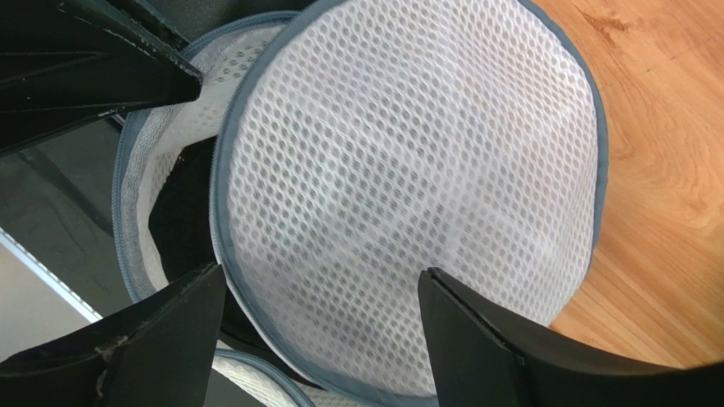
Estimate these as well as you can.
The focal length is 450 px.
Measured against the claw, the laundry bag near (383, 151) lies right.
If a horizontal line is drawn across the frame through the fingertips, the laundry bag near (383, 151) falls above it.
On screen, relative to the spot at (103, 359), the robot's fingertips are higher.
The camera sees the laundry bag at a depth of 15.5 centimetres.
